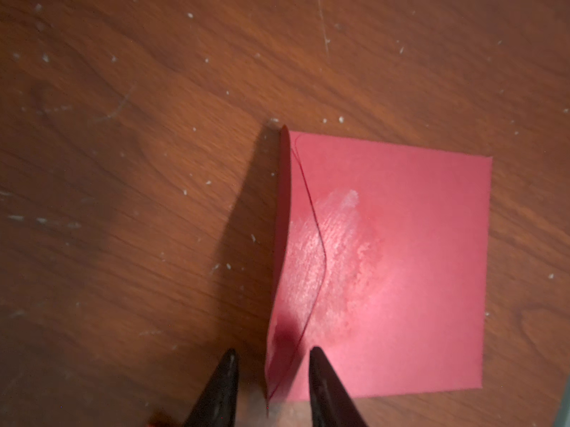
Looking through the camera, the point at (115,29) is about 9.3 cm away.
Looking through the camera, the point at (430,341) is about 11.6 cm away.
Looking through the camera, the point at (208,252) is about 9.8 cm away.
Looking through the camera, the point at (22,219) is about 8.5 cm away.
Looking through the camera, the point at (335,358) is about 10.4 cm away.
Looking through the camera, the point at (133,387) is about 9.1 cm away.
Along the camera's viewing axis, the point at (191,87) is 9.8 cm out.
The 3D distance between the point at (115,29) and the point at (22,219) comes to 7.7 cm.
